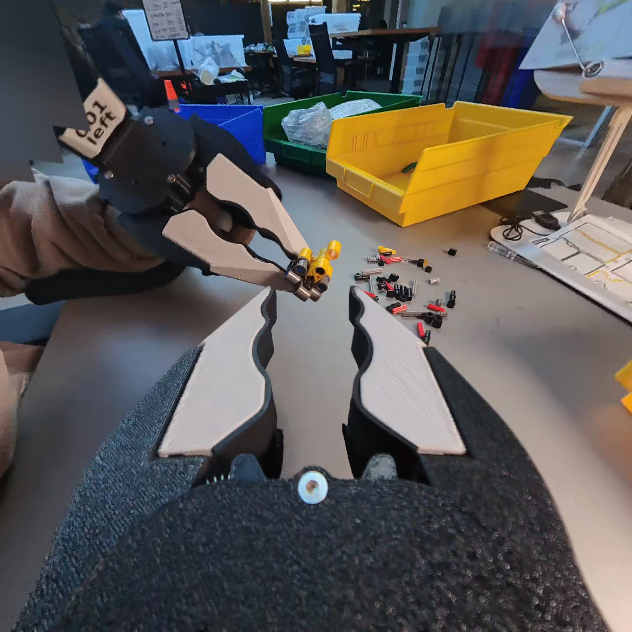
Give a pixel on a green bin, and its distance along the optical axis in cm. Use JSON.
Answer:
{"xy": [297, 147], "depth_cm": 51.3}

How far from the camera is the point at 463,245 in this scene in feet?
1.127

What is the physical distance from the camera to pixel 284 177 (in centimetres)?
54.5

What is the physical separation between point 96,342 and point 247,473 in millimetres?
271

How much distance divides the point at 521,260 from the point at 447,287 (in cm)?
10.7

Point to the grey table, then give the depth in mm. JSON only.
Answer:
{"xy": [325, 205], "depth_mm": 446}

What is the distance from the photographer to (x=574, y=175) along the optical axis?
2293 mm

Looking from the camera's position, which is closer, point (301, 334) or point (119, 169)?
point (119, 169)

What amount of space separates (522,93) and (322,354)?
5.338 metres

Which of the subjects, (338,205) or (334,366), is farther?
(338,205)

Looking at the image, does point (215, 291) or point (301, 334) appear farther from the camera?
point (215, 291)

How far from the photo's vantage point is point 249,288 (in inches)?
11.72

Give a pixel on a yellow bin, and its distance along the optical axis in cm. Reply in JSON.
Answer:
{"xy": [441, 160], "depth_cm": 32.1}

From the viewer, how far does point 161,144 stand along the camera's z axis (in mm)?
169

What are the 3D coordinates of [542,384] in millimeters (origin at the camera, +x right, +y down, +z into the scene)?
(173, 53, 202)

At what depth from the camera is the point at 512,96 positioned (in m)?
3.681

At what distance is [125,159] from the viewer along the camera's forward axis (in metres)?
0.171

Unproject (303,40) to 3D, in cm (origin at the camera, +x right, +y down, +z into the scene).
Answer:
(-19.2, -416.6, 401.2)

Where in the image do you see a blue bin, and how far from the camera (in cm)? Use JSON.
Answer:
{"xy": [239, 123], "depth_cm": 47.7}

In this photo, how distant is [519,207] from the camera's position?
412 millimetres

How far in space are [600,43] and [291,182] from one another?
0.419 m
